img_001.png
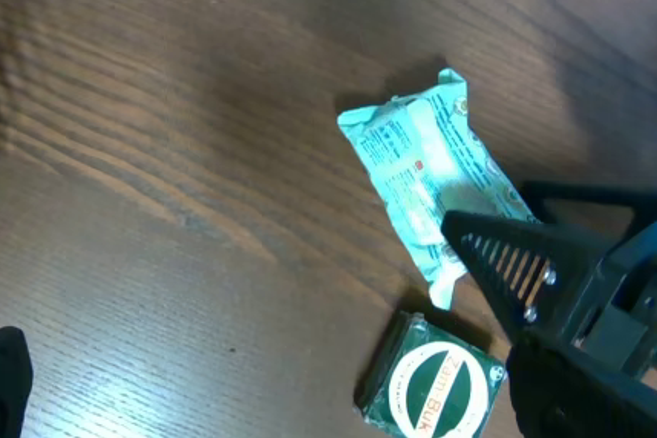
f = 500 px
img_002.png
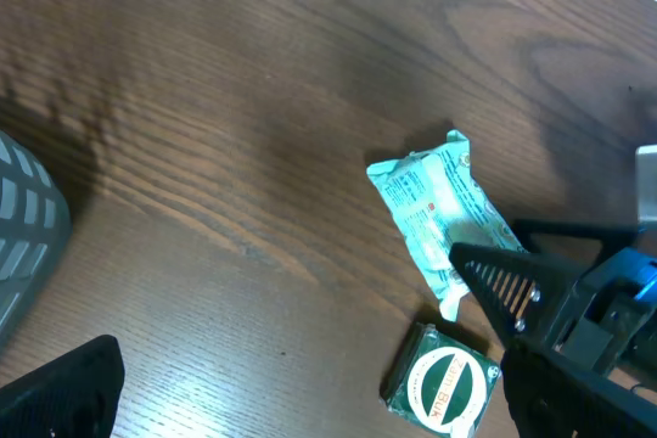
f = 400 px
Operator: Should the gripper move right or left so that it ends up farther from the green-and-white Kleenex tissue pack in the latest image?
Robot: Left.
